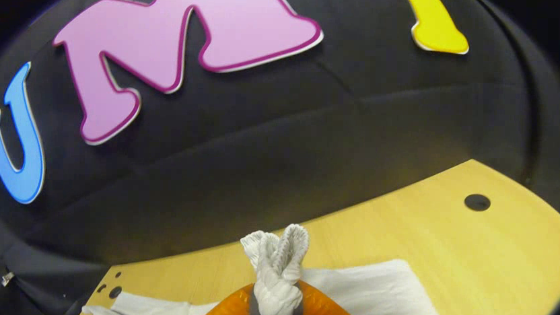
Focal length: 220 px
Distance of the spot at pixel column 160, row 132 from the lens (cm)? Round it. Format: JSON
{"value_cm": 27}
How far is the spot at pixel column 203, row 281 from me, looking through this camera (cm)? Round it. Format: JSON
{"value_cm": 31}
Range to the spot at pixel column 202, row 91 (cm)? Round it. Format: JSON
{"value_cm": 25}
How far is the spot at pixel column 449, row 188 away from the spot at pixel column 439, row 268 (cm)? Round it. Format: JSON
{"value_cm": 22}
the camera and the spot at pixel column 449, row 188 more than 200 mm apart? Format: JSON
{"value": true}
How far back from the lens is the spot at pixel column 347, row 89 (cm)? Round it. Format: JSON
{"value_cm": 28}
